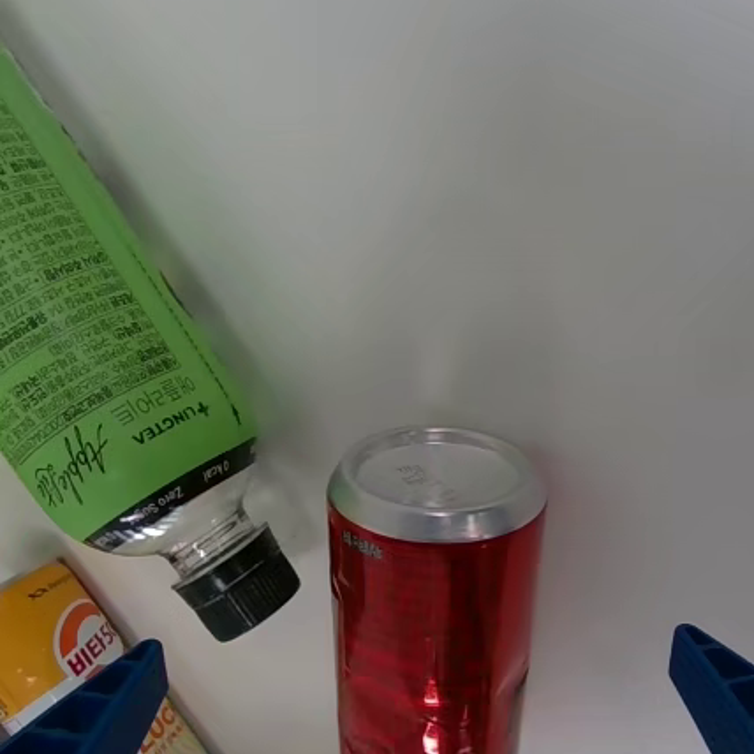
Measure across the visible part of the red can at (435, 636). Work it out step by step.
Actual size ~ 4.8 cm
Endpoints: (335, 636), (531, 636)
Size in pixels = 531 - 335 = 196 px
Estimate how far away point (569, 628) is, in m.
0.200
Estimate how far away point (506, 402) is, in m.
0.181
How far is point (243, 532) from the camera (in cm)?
19.8
